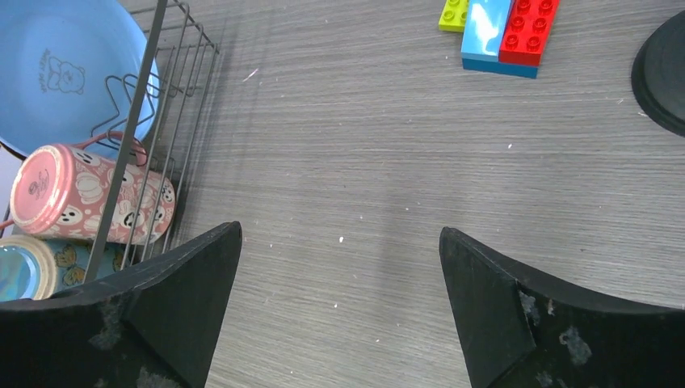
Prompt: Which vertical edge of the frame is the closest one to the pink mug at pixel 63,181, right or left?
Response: left

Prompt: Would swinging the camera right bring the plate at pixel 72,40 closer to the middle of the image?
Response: no

